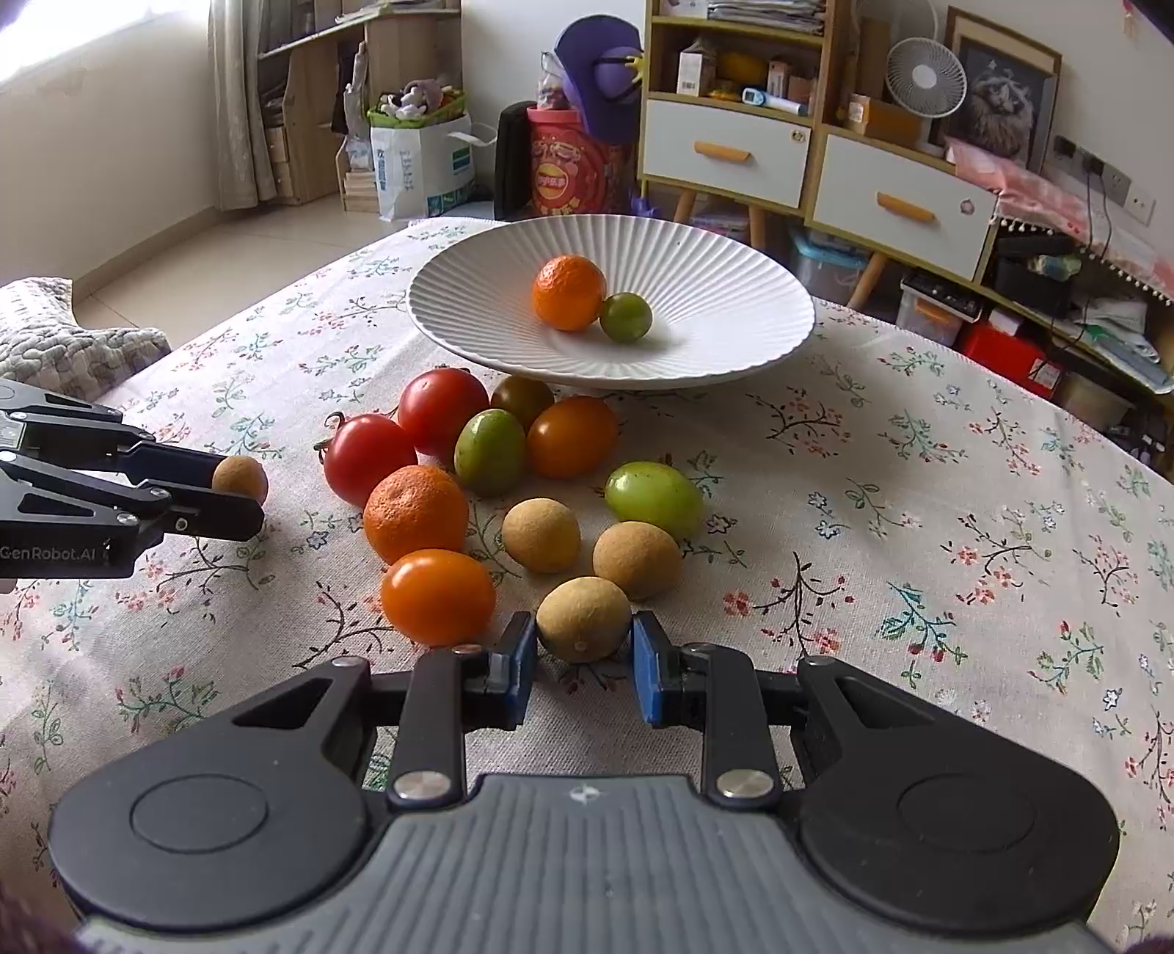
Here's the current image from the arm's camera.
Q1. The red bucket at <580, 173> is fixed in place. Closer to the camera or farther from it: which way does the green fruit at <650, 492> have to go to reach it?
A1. farther

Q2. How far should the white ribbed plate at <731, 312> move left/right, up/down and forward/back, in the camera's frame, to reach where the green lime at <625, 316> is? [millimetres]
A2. left by 58 / down by 7 / back by 8

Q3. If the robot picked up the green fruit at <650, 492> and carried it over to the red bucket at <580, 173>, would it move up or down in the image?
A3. up

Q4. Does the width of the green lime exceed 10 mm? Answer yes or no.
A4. Yes.

